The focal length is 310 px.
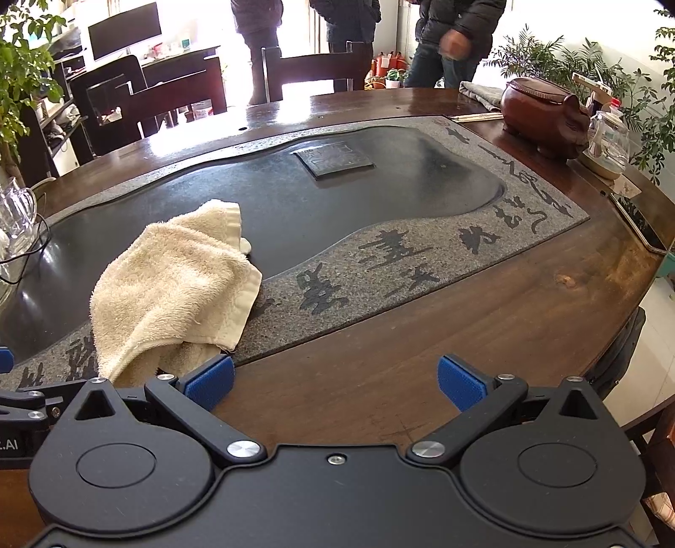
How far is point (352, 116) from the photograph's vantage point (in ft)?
1.872

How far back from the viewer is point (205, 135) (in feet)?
1.739

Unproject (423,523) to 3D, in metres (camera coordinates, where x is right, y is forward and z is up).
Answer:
(0.014, 0.037, -0.038)

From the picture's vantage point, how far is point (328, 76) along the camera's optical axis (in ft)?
3.369

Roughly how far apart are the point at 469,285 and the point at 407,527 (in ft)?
0.891

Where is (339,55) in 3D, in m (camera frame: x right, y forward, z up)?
(0.010, 0.975, 0.853)

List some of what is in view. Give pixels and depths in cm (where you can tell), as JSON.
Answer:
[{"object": "brown pig-shaped pot", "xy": [543, 118], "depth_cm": 45.4}, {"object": "counter", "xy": [485, 320], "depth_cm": 25.4}, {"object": "glass jar", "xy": [608, 143]}]

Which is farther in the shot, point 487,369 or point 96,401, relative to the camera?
point 487,369

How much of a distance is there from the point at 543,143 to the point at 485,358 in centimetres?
52.7

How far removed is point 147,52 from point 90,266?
2727 mm

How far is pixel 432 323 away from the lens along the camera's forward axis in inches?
9.93

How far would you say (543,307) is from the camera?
261 millimetres

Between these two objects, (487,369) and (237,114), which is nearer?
(487,369)

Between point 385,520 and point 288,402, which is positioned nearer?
point 385,520

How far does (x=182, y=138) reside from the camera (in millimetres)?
530

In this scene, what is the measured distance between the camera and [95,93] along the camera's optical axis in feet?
3.682

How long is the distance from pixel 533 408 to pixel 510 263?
0.265m

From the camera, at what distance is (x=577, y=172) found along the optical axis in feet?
1.594
